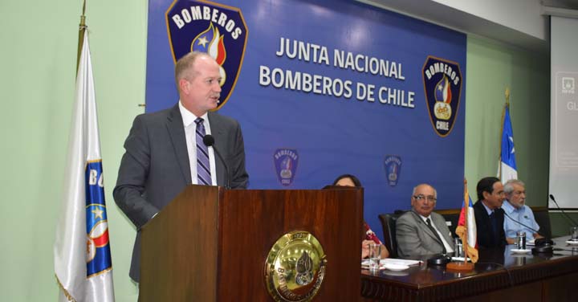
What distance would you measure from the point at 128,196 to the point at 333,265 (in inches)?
32.1

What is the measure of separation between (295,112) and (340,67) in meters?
0.67

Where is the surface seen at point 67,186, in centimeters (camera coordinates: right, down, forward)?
(-109, 18, 278)

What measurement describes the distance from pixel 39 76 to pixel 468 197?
2463 millimetres

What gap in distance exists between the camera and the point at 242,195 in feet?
4.75

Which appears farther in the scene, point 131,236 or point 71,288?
point 131,236

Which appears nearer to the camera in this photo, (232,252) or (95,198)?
(232,252)

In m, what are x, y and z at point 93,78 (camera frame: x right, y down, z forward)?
(-1.11, -0.41, 3.20)

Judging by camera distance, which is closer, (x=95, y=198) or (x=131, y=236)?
(x=95, y=198)

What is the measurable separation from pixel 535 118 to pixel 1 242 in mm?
6350

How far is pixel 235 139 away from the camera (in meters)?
2.36

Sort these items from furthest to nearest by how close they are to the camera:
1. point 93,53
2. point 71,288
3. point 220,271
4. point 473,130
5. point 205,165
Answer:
point 473,130, point 93,53, point 71,288, point 205,165, point 220,271

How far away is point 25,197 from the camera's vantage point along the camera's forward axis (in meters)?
3.05

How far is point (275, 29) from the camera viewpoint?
4.30m

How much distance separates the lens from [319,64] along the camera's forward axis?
4621 millimetres

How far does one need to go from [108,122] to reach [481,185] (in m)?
3.48

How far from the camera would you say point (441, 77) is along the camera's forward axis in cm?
577

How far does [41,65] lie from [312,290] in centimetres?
229

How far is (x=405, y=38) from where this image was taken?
5371 millimetres

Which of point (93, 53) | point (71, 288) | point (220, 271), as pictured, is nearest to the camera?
point (220, 271)

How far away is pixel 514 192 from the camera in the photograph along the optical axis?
18.4ft

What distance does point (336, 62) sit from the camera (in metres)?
4.75

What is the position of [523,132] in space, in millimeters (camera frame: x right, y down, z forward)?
(2931, -225, 7012)
